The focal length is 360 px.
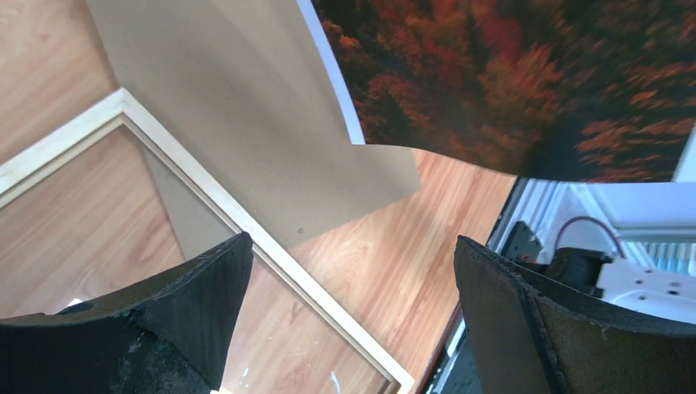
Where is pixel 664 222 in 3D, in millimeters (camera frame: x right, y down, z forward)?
(606, 42, 686)

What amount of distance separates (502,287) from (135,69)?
34.8 cm

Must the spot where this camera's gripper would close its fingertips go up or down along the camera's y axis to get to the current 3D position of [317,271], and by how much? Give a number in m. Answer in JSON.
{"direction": "down", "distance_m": 0.062}

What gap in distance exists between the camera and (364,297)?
0.429 meters

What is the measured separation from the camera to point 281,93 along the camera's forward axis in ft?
1.259

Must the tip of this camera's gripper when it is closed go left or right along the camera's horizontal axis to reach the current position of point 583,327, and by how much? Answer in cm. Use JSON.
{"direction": "right", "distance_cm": 4.5}

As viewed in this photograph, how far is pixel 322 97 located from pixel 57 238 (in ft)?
0.927

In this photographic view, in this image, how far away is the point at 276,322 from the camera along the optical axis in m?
0.372

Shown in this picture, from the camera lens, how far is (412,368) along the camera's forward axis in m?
0.455

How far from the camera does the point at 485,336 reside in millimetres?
113

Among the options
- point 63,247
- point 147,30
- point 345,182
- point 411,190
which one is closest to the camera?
point 63,247

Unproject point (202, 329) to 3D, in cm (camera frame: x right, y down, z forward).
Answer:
(-4.3, 3.7, 10.0)

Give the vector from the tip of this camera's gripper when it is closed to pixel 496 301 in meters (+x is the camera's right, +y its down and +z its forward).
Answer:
(0.044, 0.013, -0.044)

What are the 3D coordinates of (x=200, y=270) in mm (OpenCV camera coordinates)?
(-43, 20, 100)

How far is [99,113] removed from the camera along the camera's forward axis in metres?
0.280

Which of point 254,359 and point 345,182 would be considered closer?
point 254,359

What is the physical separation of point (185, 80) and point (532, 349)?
0.354m

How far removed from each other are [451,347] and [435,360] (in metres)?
0.032

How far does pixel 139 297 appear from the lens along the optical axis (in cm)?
8.1

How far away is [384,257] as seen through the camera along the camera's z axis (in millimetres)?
448

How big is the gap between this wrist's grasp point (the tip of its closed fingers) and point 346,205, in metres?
0.273

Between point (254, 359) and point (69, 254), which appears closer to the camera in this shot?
point (69, 254)

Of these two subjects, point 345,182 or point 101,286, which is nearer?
point 101,286

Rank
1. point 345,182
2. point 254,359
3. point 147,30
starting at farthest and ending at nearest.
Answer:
point 345,182 → point 254,359 → point 147,30

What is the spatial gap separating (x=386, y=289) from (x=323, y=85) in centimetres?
25.9

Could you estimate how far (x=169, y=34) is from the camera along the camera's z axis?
0.327 m

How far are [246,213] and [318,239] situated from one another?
0.095 m
